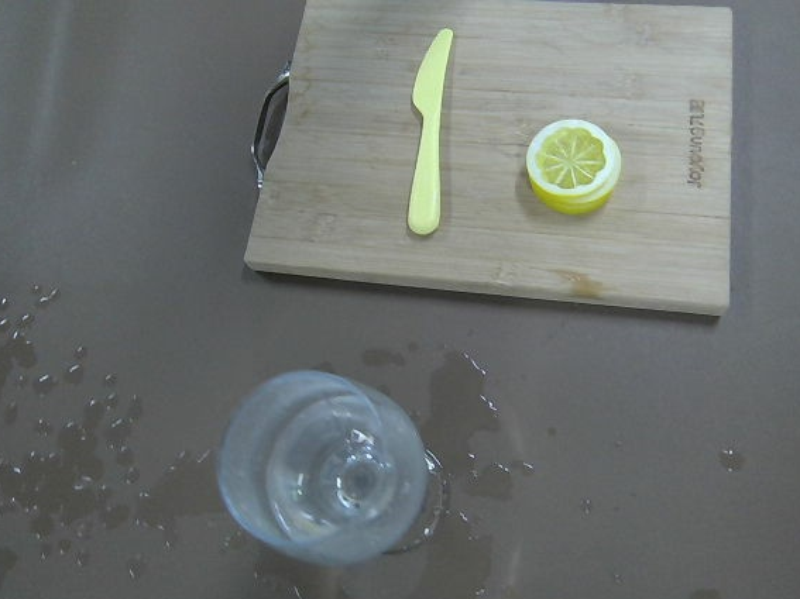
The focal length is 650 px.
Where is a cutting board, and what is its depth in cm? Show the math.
Pixel: (490, 141)
Endpoints: (284, 121), (729, 163)
Span in pixels = sqrt((729 - 284)^2 + (163 - 121)^2) = 447 px
True span ≈ 32.2 cm
Distance from the camera = focal length * true span / span in pixels = 650 * 32.2 / 447 = 46.8 cm
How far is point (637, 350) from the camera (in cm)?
43.0
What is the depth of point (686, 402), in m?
0.416
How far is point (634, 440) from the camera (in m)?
0.413
